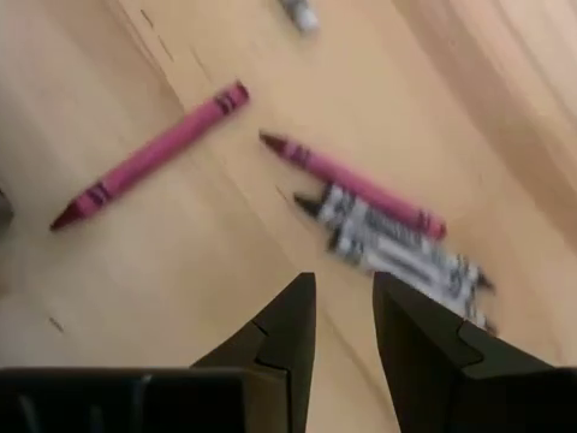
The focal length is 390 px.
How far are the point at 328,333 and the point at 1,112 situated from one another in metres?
0.156

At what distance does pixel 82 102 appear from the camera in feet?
0.526

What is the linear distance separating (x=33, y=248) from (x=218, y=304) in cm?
7.3

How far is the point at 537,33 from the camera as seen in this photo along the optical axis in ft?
0.635

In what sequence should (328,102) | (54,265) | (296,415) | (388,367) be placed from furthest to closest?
1. (328,102)
2. (54,265)
3. (388,367)
4. (296,415)

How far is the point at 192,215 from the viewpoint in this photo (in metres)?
0.162

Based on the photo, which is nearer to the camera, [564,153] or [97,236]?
[97,236]

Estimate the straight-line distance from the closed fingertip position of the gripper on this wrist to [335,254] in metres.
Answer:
0.060

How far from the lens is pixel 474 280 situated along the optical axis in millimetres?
168

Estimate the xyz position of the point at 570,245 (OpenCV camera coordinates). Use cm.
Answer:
(14.1, 1.5, 18.6)

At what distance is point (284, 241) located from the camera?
0.167 meters

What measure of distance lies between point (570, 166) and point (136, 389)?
22.4 cm

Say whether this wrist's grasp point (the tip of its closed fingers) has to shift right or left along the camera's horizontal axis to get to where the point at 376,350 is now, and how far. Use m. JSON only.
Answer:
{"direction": "right", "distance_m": 0.021}

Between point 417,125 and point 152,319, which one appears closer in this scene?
point 152,319

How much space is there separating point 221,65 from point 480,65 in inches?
4.91

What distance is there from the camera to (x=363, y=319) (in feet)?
0.552

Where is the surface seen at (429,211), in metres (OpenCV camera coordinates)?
(0.065, -0.002, 0.177)

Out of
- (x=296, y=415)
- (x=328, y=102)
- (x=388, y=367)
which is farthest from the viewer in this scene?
(x=328, y=102)

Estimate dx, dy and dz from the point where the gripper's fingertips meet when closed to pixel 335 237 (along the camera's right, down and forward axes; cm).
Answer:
(0.3, -1.0, 5.5)

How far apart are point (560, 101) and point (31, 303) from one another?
0.843 feet

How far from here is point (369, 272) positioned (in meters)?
0.170

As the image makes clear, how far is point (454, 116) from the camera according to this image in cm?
18.3

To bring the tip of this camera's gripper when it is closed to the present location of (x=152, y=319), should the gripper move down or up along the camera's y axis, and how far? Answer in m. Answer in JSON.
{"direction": "down", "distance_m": 0.021}

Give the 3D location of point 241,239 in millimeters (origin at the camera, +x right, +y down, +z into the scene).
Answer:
(-19, 10, 164)

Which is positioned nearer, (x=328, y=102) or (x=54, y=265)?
(x=54, y=265)

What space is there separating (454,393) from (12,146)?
0.172 meters

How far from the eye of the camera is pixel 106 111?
0.530 feet
